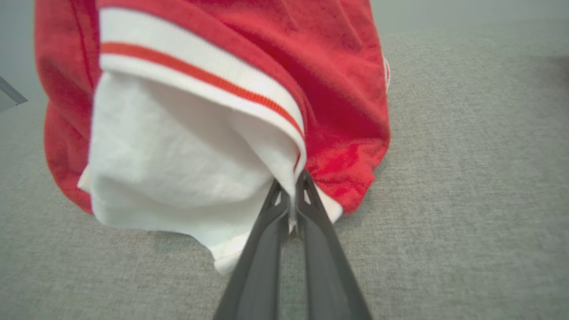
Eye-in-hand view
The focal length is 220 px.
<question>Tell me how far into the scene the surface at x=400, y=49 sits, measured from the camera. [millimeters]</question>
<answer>about 224mm</answer>
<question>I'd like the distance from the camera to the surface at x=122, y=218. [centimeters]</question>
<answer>about 9cm</answer>
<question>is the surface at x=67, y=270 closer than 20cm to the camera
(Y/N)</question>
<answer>Y</answer>
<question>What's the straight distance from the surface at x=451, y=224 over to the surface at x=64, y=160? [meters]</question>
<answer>about 0.22m</answer>
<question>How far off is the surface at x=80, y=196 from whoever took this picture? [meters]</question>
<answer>about 0.13m</answer>
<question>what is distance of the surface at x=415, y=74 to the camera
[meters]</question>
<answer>about 0.19m</answer>
